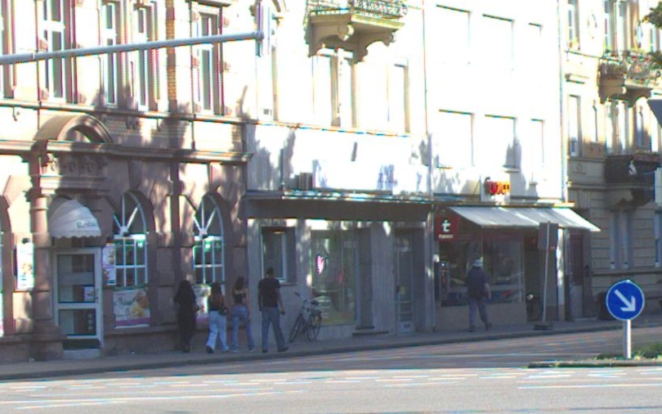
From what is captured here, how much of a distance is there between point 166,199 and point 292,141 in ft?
18.6

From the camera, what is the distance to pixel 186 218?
6228cm

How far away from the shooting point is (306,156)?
2643 inches

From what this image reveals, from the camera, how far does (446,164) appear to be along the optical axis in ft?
238

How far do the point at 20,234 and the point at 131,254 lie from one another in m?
3.82

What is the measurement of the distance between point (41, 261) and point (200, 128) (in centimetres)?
744

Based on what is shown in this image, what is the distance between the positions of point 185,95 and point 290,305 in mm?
5208

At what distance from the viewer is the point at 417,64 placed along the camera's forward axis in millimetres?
73891

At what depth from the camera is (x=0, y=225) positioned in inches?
2195

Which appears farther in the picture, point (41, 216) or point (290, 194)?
point (290, 194)

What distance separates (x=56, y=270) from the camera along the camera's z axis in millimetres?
57006

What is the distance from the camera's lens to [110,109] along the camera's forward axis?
58668mm

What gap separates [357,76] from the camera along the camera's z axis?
70682 millimetres

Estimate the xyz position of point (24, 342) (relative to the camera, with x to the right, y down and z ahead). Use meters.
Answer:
(-6.09, 2.67, 55.92)

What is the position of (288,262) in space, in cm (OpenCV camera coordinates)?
(-99, 129, 6644)

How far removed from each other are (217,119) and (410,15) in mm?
9001

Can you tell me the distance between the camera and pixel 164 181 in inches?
2413

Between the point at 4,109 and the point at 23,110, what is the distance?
682mm

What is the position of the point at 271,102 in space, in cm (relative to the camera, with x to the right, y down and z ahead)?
(-138, -244, 6601)
